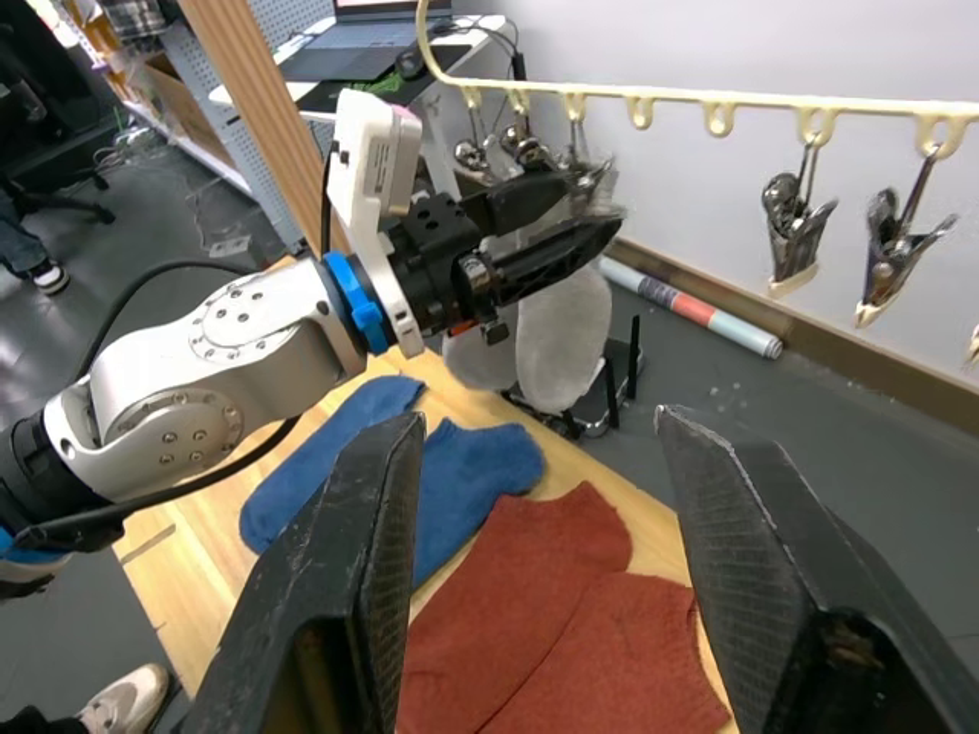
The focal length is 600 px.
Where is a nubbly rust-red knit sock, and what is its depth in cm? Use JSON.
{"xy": [500, 610], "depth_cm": 36.5}
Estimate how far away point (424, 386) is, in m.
0.498
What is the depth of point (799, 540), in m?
0.063
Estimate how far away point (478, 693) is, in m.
0.331
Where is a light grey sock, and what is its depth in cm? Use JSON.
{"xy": [562, 324], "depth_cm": 37.4}
